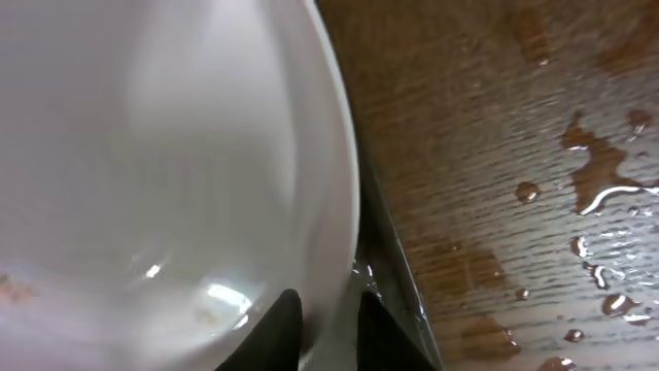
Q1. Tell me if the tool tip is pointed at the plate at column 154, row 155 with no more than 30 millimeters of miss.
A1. no

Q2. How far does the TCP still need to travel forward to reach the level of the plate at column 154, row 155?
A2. ~35 millimeters

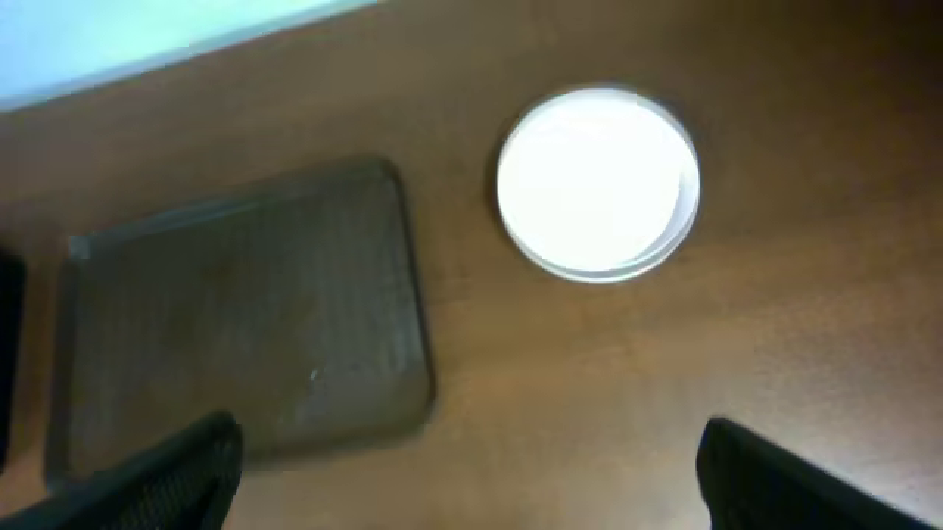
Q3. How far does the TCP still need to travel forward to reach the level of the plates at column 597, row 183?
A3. ~397 millimeters

